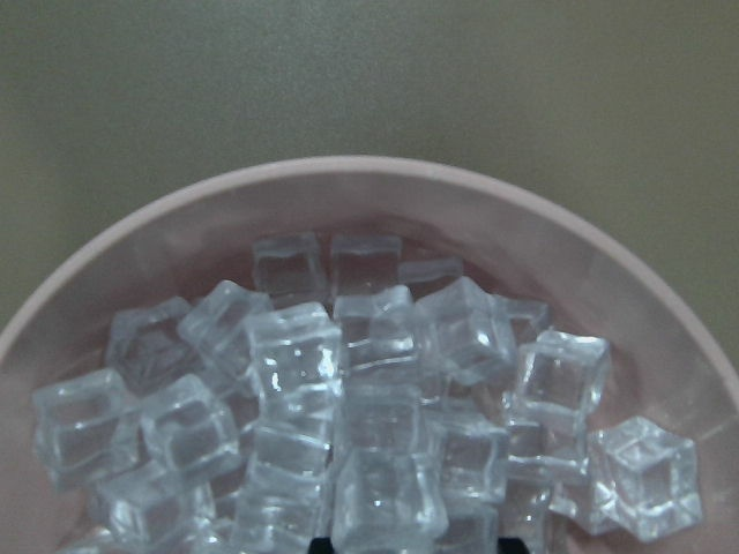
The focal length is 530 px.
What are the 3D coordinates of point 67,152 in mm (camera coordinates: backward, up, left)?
(-220, 51, 125)

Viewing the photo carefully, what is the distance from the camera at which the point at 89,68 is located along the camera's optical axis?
21.8 centimetres

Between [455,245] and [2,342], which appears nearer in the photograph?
[2,342]

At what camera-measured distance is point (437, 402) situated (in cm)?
15.9

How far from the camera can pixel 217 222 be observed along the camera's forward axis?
5.37 inches

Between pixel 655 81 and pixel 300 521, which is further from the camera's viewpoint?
pixel 655 81

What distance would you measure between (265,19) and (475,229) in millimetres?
134

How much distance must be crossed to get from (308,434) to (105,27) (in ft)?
0.61

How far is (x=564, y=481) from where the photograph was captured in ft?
0.53

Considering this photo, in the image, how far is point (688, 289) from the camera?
21.3 cm

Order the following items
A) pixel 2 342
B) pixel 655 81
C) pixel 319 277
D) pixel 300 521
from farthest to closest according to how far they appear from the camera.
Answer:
pixel 655 81 → pixel 319 277 → pixel 300 521 → pixel 2 342

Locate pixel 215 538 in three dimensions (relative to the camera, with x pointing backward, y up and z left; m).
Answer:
(-0.150, -0.074, 0.044)

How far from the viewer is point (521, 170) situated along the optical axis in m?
0.21

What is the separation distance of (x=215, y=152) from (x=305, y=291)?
8.6 cm

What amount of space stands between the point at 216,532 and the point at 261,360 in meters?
0.05

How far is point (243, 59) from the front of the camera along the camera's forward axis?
215 mm

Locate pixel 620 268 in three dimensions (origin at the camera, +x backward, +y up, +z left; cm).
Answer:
(-11.8, 0.2, -5.5)

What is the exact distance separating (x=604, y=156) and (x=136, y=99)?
0.19 metres

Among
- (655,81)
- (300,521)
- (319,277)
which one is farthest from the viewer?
(655,81)

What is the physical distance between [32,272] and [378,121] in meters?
0.16

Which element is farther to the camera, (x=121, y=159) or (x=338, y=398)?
(x=121, y=159)

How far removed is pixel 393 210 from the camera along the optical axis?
5.76 inches

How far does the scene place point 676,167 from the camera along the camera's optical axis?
21.1 centimetres
